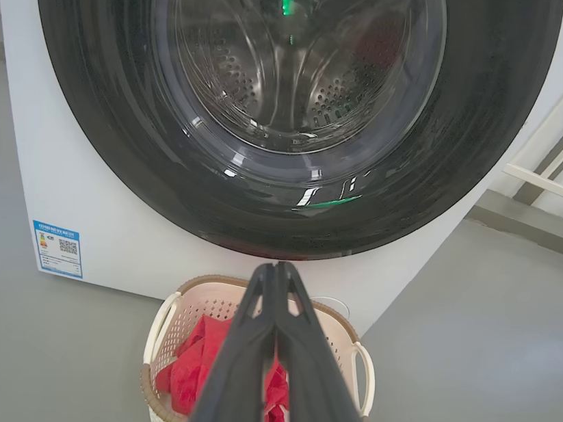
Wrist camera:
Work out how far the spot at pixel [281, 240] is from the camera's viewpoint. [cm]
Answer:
42.1 cm.
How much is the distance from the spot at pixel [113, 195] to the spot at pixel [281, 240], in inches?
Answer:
8.9 in.
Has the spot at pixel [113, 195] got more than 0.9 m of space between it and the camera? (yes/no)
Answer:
No.
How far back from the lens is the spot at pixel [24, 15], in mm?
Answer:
309 mm.
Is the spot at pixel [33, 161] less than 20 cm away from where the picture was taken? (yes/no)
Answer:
No.
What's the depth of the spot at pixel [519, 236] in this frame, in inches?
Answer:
51.1 in.
